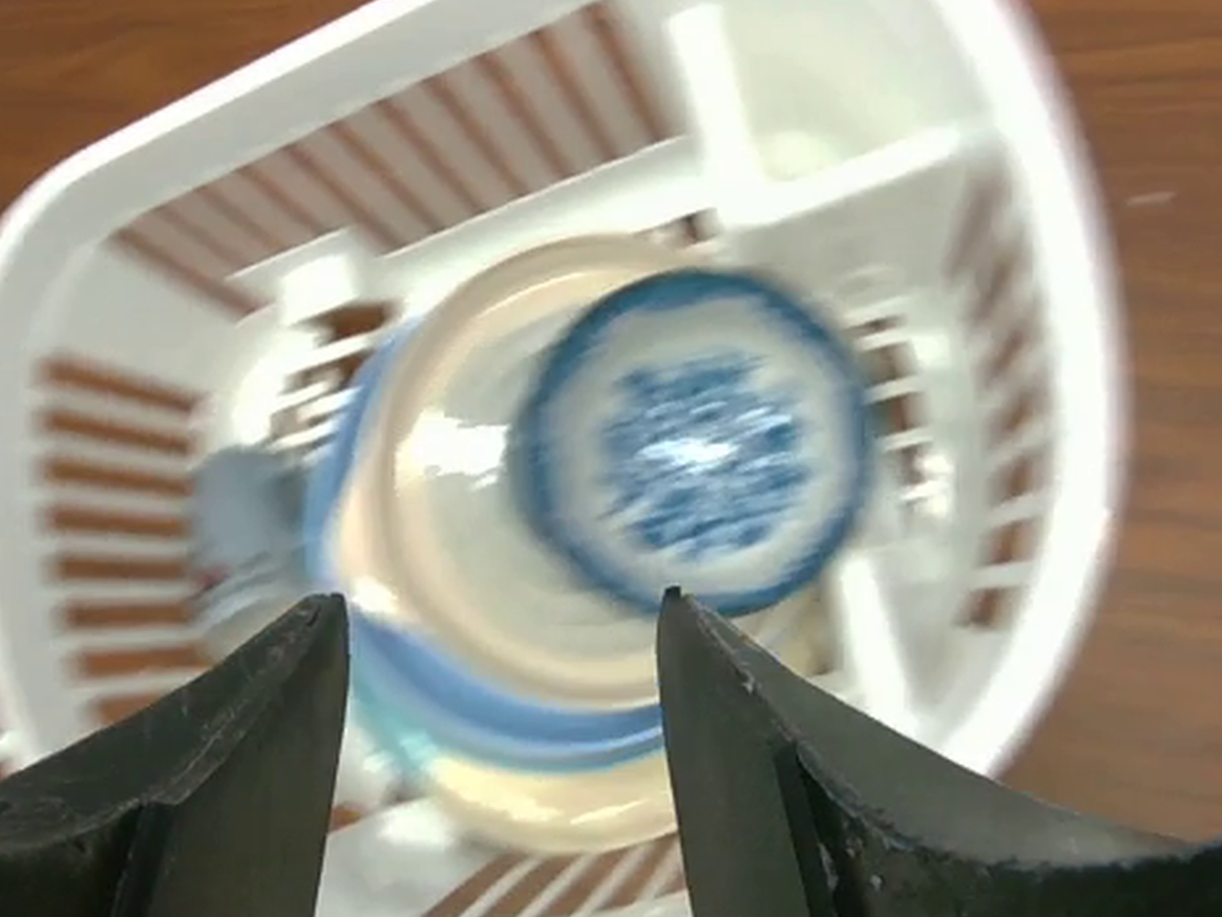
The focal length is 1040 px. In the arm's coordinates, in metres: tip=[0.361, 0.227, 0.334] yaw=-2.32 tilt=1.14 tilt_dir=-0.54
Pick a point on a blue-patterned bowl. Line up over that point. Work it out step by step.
Blue-patterned bowl: at (687, 437)
Going straight down, the gripper lands at: (815, 683)
Offset right in the picture: about -0.030 m
Offset up in the picture: about 0.090 m
Picture right, in the arm's axes = (cos(yaw), sin(yaw)) = (cos(-2.32), sin(-2.32)) = (-0.681, -0.732)
Picture up, in the arm's axes = (-sin(yaw), cos(yaw)) = (0.732, -0.681)
Move = offset right * picture right + offset up * picture up = -0.030 * (-0.681, -0.732) + 0.090 * (0.732, -0.681) = (0.086, -0.039) m
Target = tip + move = (0.361, 0.227) + (0.086, -0.039) = (0.447, 0.188) m
Length of the move = sqrt(0.086^2 + (-0.039)^2) = 0.094 m
Lined up already (within 0.02 m)? 0.094 >= 0.02, so no
